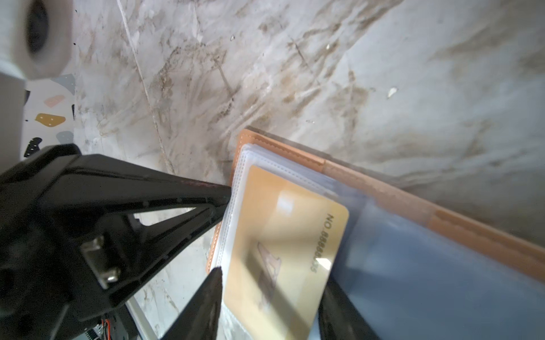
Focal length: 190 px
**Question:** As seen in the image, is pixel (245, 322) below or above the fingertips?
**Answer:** In the image, pixel (245, 322) is below the fingertips.

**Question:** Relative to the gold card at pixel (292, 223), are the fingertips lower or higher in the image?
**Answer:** The fingertips are lower in the image.

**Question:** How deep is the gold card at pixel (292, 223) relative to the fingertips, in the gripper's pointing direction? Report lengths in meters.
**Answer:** About 0.007 meters, forward only.

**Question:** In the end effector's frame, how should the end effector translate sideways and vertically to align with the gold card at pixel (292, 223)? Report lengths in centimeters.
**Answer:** Move the gripper 1.1 centimeters to the right and 2.6 centimeters up.

